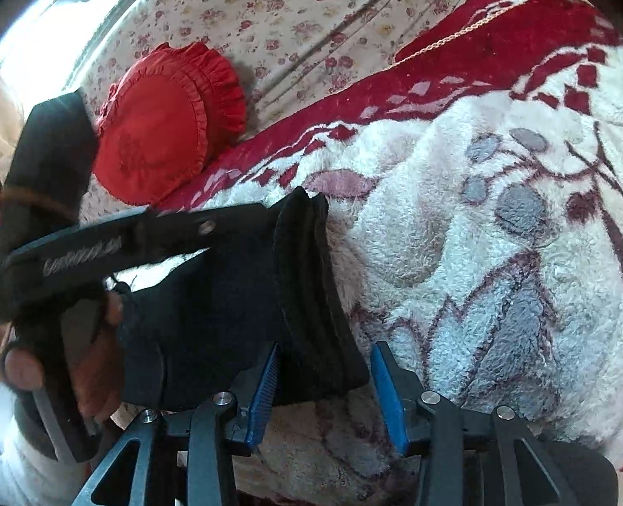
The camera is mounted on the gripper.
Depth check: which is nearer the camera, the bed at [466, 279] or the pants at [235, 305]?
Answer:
bed
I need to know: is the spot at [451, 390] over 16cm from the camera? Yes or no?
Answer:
No.
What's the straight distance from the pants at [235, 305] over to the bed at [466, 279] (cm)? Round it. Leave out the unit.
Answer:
12
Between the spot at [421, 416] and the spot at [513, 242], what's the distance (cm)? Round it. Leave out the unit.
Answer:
8
